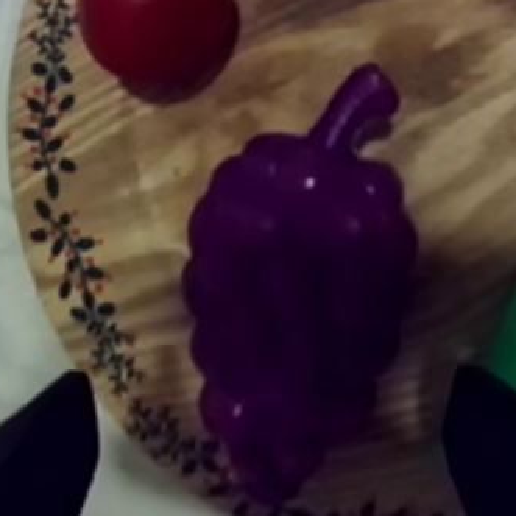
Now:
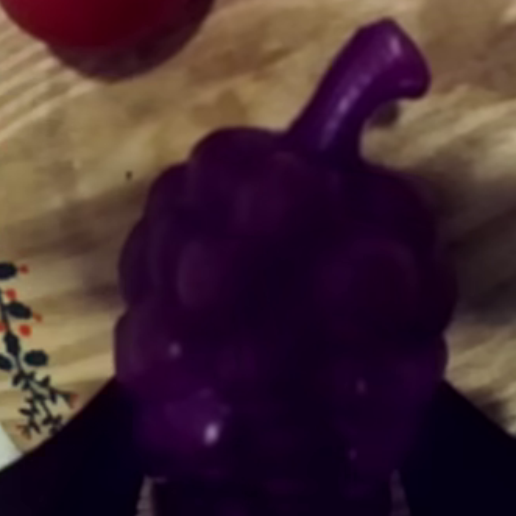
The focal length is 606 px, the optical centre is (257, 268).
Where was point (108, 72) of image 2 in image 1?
[161, 99]
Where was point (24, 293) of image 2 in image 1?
[99, 260]
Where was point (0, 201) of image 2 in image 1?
[83, 193]
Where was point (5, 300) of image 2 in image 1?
[84, 265]
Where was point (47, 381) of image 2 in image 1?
[114, 326]
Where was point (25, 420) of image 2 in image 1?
[95, 360]
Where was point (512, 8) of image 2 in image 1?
[439, 40]
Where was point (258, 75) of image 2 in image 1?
[265, 98]
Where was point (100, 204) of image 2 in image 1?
[157, 193]
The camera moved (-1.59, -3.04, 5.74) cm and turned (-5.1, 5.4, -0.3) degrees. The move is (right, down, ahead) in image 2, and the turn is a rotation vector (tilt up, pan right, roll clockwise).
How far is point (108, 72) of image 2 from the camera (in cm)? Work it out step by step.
In image 1: (161, 99)
Lens distortion: too large to triangulate
Depth by eye ≈ 14.6 cm
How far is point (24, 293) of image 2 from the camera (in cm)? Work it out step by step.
In image 1: (99, 260)
Lens distortion: too large to triangulate
Depth by eye ≈ 16.0 cm
